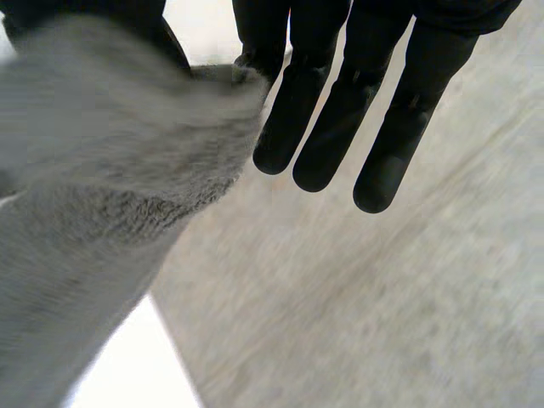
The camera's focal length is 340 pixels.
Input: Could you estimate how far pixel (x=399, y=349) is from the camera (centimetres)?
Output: I'd estimate 57.9 centimetres.
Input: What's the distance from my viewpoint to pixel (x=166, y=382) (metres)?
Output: Its depth is about 0.665 metres.
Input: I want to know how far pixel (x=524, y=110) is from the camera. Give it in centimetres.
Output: Depth: 66.9 centimetres.
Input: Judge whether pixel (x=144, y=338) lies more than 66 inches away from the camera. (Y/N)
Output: N
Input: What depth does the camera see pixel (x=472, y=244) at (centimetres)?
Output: Roughly 60.3 centimetres.
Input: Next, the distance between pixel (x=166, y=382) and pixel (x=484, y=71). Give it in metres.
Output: Close to 0.947 metres.
